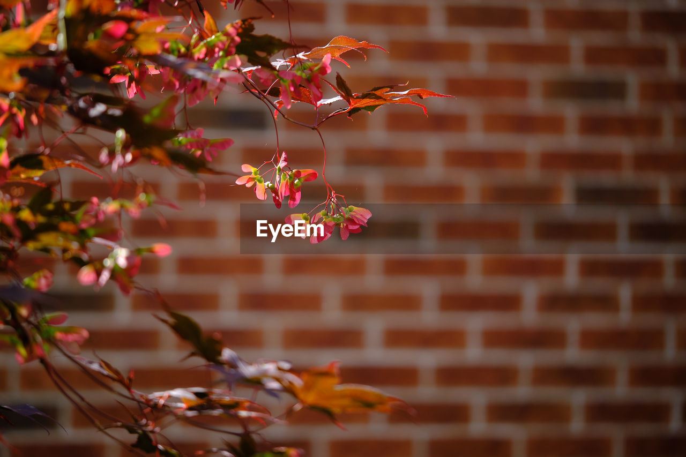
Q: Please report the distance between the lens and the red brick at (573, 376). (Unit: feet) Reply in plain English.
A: It's about 5.4 feet away.
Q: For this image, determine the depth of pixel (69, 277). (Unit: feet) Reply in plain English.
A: Looks like 5.0 feet.
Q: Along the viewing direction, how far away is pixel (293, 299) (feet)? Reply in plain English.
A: Looks like 5.2 feet.
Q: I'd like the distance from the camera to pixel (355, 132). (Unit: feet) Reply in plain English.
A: Somewhere near 5.2 feet.
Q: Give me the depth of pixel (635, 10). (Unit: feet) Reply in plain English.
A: 5.3 feet, roughly.
